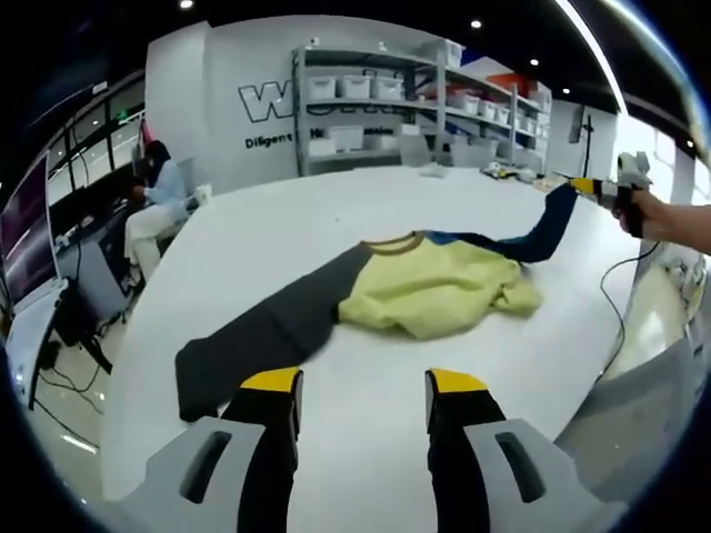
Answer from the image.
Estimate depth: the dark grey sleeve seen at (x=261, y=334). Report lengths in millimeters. It's about 277 mm away.
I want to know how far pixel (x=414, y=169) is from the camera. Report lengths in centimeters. Depth: 117.4 cm.
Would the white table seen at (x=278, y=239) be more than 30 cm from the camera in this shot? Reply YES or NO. YES
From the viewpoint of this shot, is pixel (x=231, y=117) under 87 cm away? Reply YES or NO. NO
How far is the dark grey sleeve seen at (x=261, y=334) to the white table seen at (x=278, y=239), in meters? 0.276 m or so.
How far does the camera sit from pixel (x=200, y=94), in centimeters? That's 153.8 cm.
